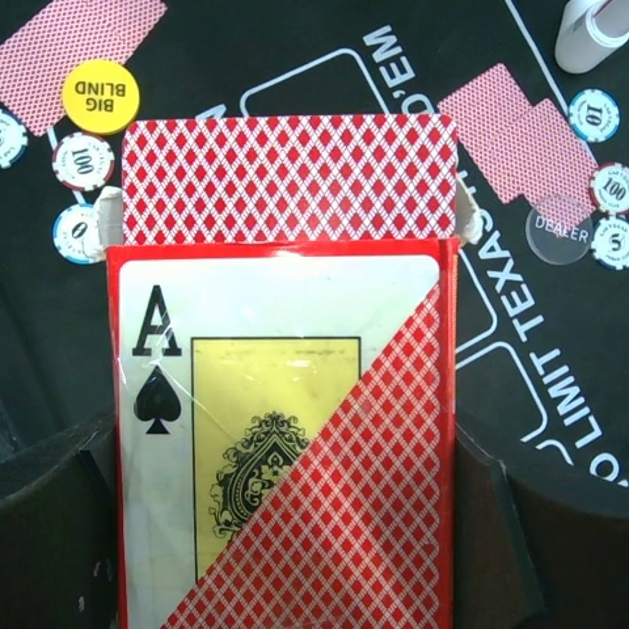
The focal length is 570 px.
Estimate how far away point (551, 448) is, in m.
0.40
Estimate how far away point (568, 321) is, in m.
0.41
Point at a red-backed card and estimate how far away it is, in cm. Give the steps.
Position in the image: (296, 177)
Endpoints: (122, 182), (455, 175)
Size in pixels = sqrt((455 - 122)^2 + (182 - 175)^2) = 333 px
True size ≈ 6.3 cm
Depth = focal length * true size / size in pixels = 570 * 6.3 / 333 = 10.8 cm
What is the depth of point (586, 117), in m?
0.42
